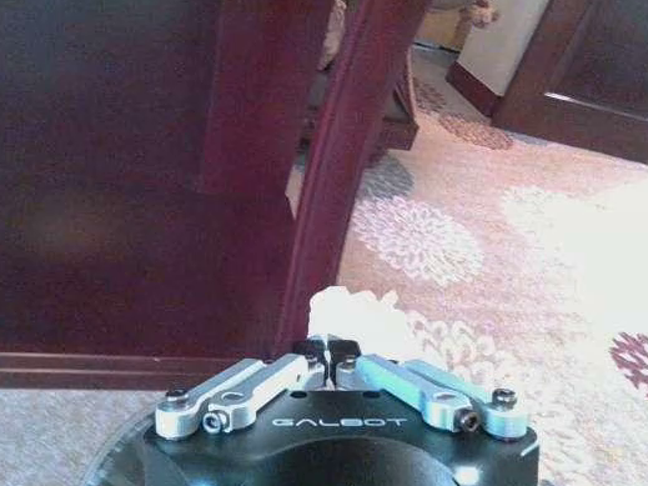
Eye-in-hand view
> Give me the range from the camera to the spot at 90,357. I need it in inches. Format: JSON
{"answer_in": 23.2}
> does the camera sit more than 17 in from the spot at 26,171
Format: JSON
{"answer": true}
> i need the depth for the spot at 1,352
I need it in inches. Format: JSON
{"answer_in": 22.0}
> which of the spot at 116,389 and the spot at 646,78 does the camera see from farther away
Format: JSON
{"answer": "spot at 646,78"}
